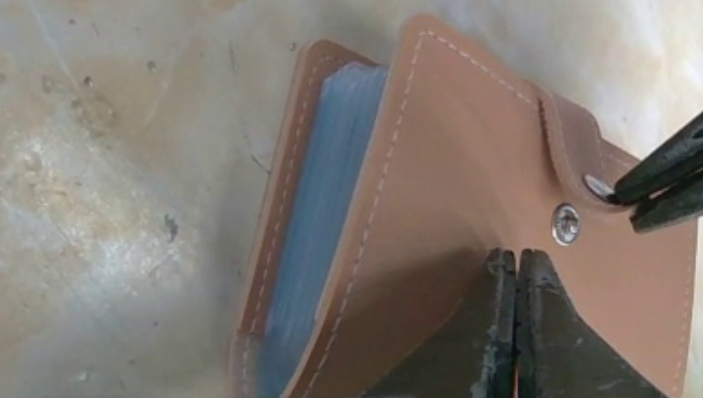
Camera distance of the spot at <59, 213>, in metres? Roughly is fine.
Approximately 0.13 metres.
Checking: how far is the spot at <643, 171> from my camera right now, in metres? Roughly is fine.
Approximately 0.15 metres.
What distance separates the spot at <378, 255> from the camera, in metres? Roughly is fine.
Approximately 0.13 metres.
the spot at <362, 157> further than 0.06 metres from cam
Yes.
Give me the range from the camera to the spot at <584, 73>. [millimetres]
Approximately 213 millimetres.
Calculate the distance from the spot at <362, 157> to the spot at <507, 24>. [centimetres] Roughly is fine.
Approximately 8 centimetres.
